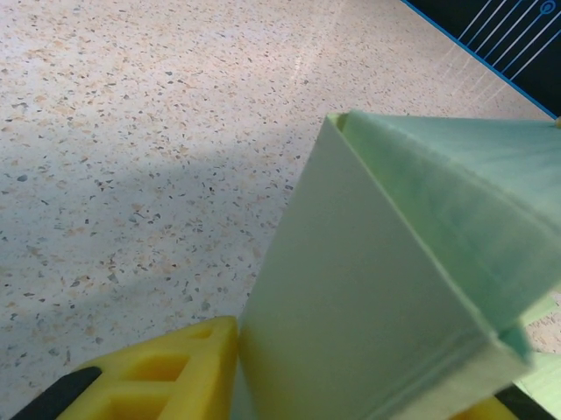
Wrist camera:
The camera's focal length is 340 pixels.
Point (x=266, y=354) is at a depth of 7.7 centimetres.
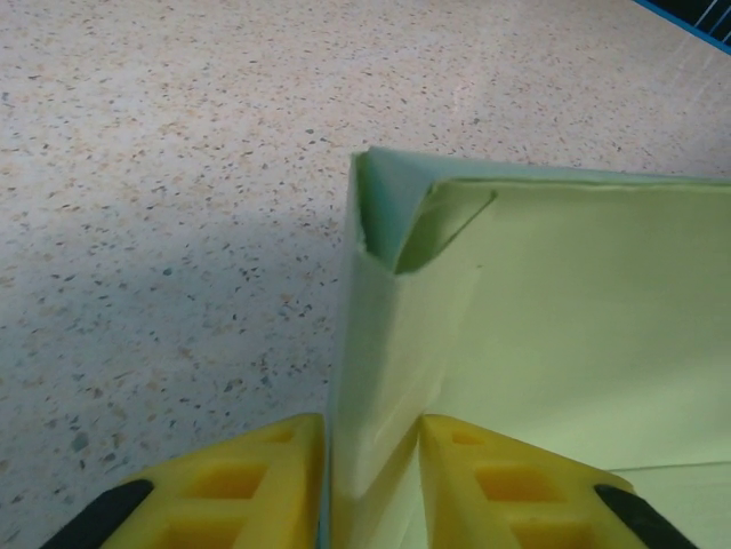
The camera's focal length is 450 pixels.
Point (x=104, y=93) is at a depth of 21.7 centimetres.
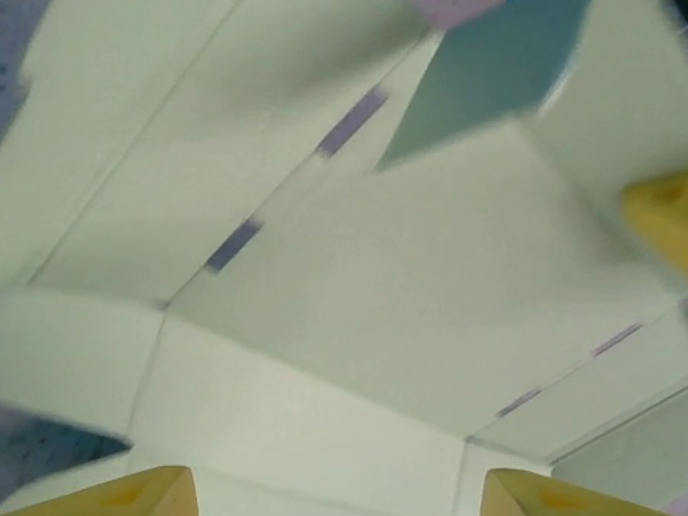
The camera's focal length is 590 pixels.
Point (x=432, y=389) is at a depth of 22.2 centimetres.
